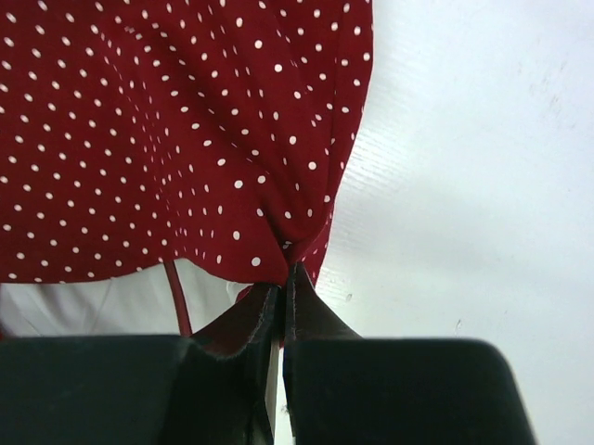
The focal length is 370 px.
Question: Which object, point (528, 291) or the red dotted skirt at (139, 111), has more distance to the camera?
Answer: It's point (528, 291).

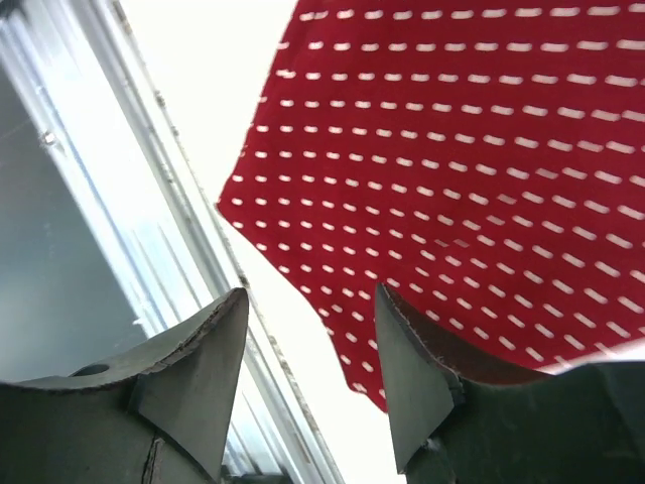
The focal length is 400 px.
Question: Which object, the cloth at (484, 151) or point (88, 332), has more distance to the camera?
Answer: It's point (88, 332).

